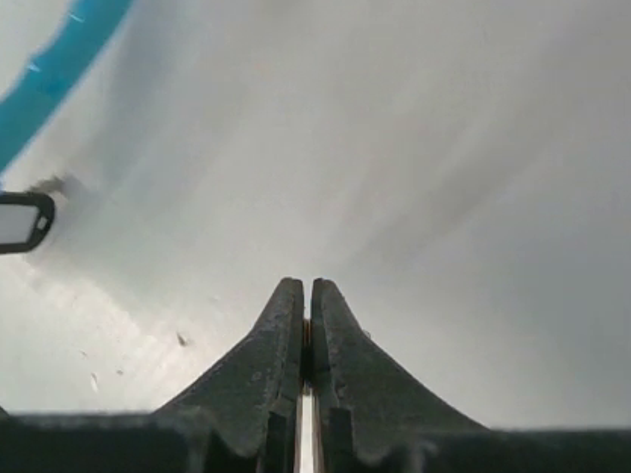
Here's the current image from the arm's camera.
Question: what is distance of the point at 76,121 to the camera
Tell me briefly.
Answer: About 9.5 inches from the camera.

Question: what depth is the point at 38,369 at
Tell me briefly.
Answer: 9.8 inches.

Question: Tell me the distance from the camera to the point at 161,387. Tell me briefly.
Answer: Looks like 9.5 inches.

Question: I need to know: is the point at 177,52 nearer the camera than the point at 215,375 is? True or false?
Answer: false

